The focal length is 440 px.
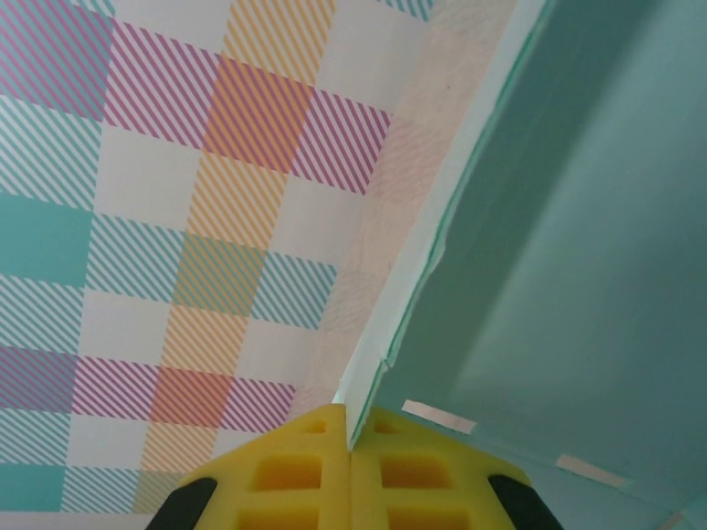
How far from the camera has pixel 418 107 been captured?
36.3cm

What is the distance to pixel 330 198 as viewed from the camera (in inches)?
18.12

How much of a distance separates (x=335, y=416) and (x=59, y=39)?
427mm

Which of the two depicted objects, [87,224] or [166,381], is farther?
[166,381]

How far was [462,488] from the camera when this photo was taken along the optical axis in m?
0.060

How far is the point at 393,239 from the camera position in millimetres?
355

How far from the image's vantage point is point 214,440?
575 millimetres

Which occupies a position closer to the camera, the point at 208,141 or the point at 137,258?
the point at 208,141

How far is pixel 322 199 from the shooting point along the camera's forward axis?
0.459 meters

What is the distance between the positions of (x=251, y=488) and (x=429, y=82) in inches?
13.81

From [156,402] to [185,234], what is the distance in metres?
0.228

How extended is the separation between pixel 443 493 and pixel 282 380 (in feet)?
1.685

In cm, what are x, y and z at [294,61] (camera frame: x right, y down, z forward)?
(-4.9, -18.9, 39.9)

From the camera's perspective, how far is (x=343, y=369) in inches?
15.78

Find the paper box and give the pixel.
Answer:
(551,221)

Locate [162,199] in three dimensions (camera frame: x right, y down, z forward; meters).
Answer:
(-0.184, -0.067, 0.431)

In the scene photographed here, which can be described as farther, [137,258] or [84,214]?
[137,258]

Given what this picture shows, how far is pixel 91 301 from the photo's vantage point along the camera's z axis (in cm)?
46.3
